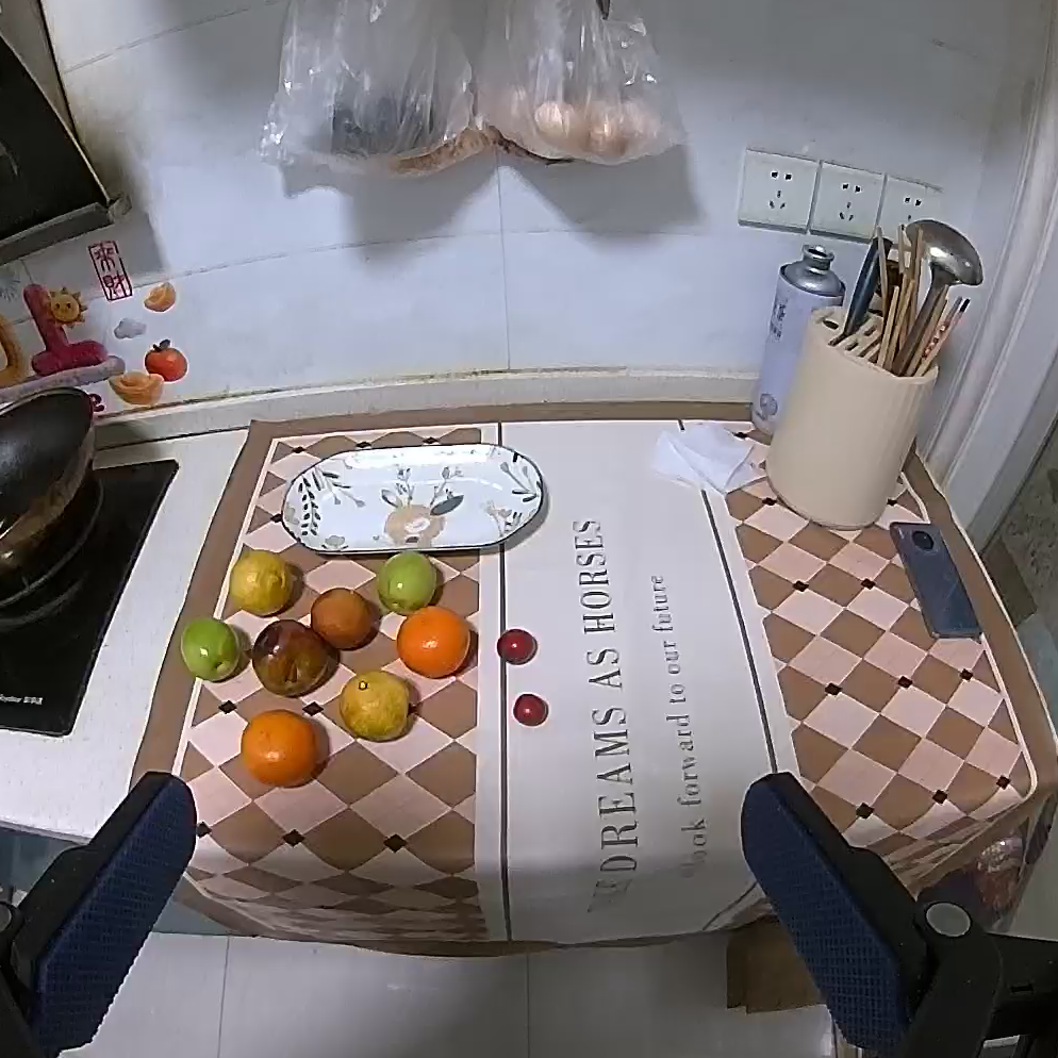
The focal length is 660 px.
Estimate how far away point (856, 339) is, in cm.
53.6
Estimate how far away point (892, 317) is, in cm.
47.3
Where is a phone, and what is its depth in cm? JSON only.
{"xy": [937, 577], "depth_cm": 58.0}
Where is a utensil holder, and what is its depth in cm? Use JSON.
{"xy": [846, 441], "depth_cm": 56.4}
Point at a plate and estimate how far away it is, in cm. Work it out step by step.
Pixel: (413, 497)
Edges: (281, 504), (548, 494)
Size in pixels = sqrt((548 - 281)^2 + (504 - 494)^2) = 267 px
Actual size ≈ 28.7 cm
Distance = focal length * actual size / size in pixels = 660 * 28.7 / 267 = 70.9 cm
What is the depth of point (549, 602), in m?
0.615
